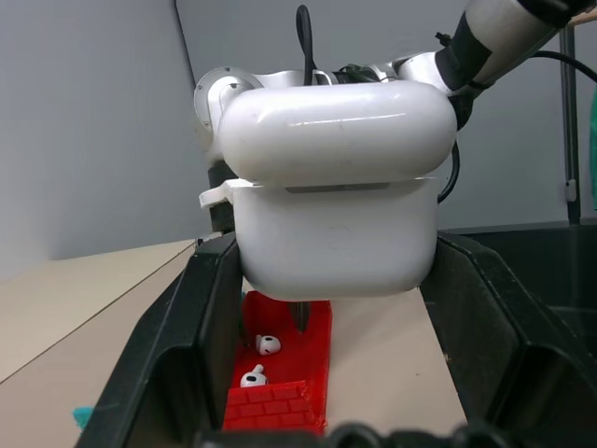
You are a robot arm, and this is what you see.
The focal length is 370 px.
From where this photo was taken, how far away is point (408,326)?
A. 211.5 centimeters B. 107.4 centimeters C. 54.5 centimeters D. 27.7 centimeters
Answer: D.
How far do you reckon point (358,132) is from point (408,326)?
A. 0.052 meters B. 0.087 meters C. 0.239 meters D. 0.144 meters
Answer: C.
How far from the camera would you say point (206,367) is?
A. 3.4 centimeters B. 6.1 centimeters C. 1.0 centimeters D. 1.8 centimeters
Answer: B.
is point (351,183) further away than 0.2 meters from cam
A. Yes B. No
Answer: B.
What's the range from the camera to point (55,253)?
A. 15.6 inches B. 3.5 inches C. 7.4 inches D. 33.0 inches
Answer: D.
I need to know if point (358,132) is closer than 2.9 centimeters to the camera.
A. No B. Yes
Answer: A.
